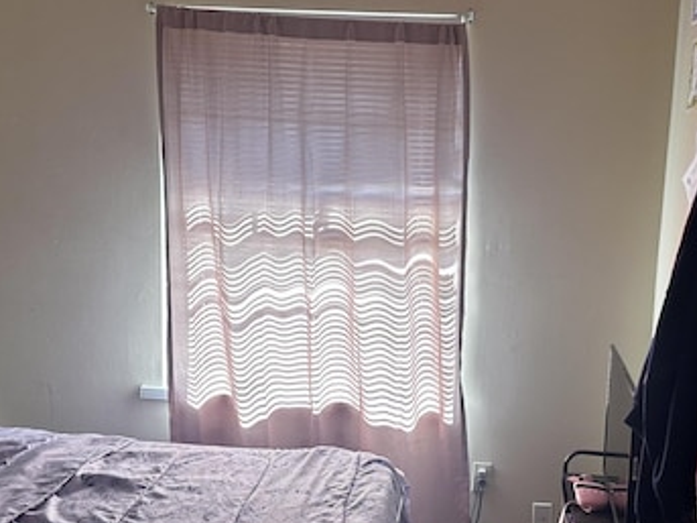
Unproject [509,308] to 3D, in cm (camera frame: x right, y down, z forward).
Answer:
(60, 18, 304)

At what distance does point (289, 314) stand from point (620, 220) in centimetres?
126

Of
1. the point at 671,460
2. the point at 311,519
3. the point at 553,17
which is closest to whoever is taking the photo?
the point at 671,460

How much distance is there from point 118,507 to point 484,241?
62.0 inches

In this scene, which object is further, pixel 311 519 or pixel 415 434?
pixel 415 434

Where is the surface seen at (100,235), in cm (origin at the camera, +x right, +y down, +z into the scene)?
(-94, -9, 324)

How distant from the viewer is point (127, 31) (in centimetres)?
316

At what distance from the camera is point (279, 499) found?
222 centimetres

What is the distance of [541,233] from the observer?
2997 mm

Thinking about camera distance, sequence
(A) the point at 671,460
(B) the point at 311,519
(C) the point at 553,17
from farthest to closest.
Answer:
(C) the point at 553,17, (B) the point at 311,519, (A) the point at 671,460

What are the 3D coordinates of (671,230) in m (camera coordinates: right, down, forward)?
(1.09, -0.10, 2.72)

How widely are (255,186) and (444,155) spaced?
0.70m

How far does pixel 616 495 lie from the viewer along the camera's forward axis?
94.4 inches

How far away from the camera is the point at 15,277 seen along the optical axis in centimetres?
330

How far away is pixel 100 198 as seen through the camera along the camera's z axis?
323 centimetres

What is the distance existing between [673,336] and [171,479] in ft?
4.96

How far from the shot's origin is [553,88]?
295cm

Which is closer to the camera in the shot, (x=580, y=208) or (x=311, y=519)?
(x=311, y=519)

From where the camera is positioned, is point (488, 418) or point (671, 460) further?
point (488, 418)

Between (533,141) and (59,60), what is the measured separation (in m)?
1.78

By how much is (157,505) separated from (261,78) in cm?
157

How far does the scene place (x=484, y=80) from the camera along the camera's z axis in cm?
298

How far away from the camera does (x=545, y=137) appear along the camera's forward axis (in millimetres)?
2965
